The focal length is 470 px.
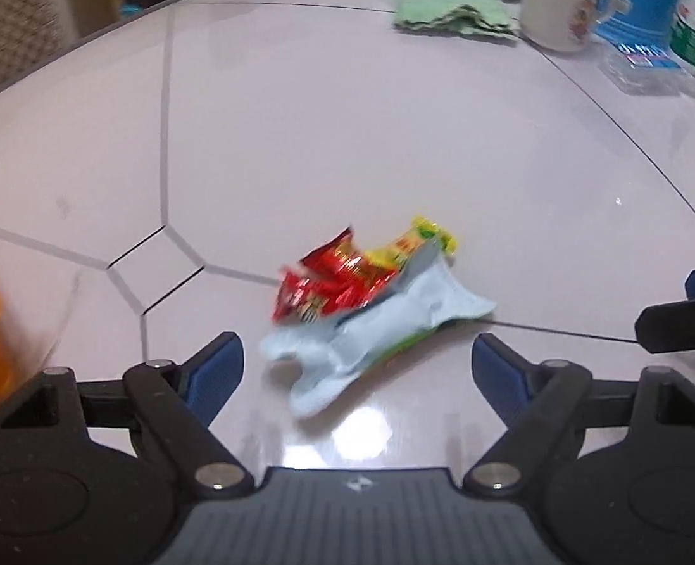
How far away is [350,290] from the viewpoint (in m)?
0.23

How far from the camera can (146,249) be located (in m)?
0.27

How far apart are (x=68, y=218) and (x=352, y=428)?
236mm

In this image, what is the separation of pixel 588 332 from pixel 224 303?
0.20 metres

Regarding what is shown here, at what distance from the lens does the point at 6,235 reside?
0.28m

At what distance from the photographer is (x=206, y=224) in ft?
0.93

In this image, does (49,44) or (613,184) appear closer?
(613,184)

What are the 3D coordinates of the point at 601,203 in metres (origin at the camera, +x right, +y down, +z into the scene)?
(0.177, -0.051, 0.292)

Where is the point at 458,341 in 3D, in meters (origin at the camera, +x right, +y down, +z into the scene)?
(0.057, 0.031, 0.237)

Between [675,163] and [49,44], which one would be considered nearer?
[675,163]

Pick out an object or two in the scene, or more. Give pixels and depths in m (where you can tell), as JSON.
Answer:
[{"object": "crumpled red wrapper", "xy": [330, 283], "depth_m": 0.234}, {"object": "silver snack pouch", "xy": [371, 331], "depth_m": 0.211}, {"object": "small yellow-green packet", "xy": [423, 234]}]

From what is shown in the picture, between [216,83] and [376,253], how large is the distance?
0.24 metres

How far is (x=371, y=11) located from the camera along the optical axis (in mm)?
460

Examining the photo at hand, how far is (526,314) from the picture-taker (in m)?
0.24

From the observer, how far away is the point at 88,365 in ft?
0.74

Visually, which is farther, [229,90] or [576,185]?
[229,90]

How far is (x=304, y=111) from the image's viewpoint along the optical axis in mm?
347

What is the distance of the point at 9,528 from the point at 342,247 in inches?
8.40
